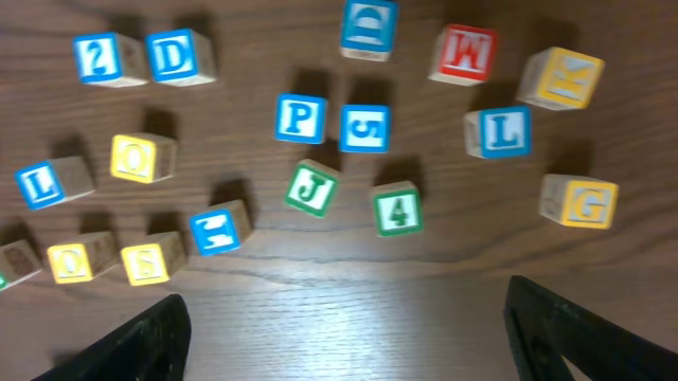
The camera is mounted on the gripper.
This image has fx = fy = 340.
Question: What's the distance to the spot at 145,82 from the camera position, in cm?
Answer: 25.4 cm from the camera.

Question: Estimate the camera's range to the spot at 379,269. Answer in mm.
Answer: Around 270 mm.

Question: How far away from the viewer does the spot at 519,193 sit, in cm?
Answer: About 25.1 cm from the camera.

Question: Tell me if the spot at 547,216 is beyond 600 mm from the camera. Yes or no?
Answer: no

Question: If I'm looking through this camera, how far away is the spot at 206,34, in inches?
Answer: About 9.8 in from the camera.

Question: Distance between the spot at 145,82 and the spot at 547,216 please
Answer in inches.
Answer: Roughly 12.1 in.

